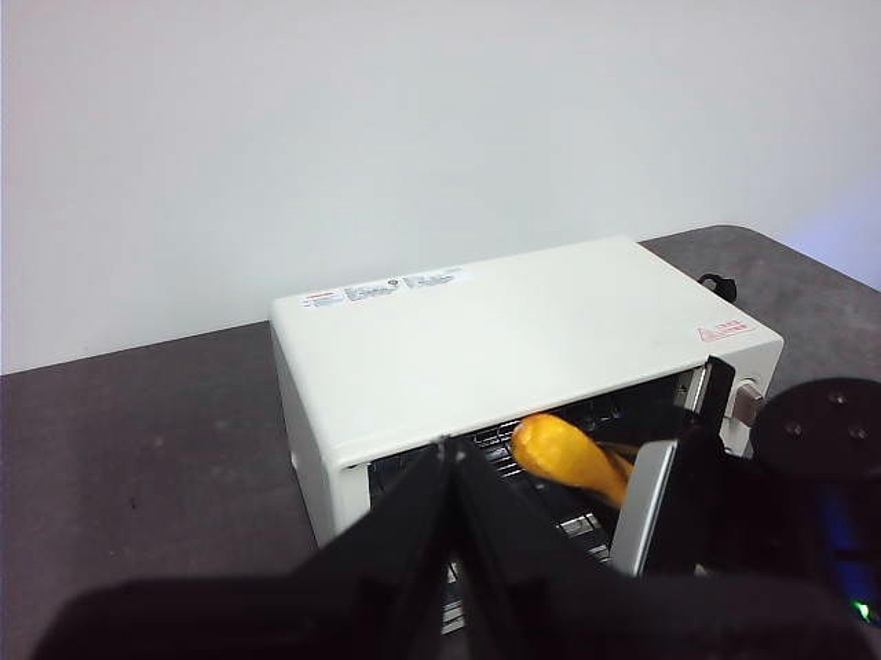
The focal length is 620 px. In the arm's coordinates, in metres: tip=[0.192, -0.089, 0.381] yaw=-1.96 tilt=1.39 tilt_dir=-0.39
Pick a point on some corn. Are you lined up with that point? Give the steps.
Corn: pixel (567, 455)
Where the gripper would land if lowered vertically: below the picture
Offset right in the picture ~ 0.067 m
Offset up in the picture ~ 0.177 m
Picture right, in the arm's axes = (cos(yaw), sin(yaw)) = (cos(-1.96), sin(-1.96)) = (-0.379, -0.925)
Picture up, in the arm's axes = (-sin(yaw), cos(yaw)) = (0.925, -0.379)
Move = offset right * picture right + offset up * picture up = 0.067 * (-0.379, -0.925) + 0.177 * (0.925, -0.379) = (0.138, -0.129) m
New position = tip + move = (0.192, -0.089) + (0.138, -0.129) = (0.330, -0.218) m
Length of the move = sqrt(0.138**2 + (-0.129)**2) = 0.189 m
Lined up (within 0.02 m)? 0.189 >= 0.02, so no
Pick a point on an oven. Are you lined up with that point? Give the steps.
Oven: pixel (510, 332)
Where the gripper would land if lowered vertically: below the picture
Offset right in the picture ~ 0.047 m
Offset up in the picture ~ 0.323 m
Picture right, in the arm's axes = (cos(yaw), sin(yaw)) = (cos(-1.96), sin(-1.96)) = (-0.379, -0.925)
Picture up, in the arm's axes = (-sin(yaw), cos(yaw)) = (0.925, -0.379)
Move = offset right * picture right + offset up * picture up = 0.047 * (-0.379, -0.925) + 0.323 * (0.925, -0.379) = (0.281, -0.166) m
New position = tip + move = (0.192, -0.089) + (0.281, -0.166) = (0.473, -0.255) m
Length of the move = sqrt(0.281**2 + (-0.166)**2) = 0.326 m
Lined up (within 0.02 m)? 0.326 >= 0.02, so no
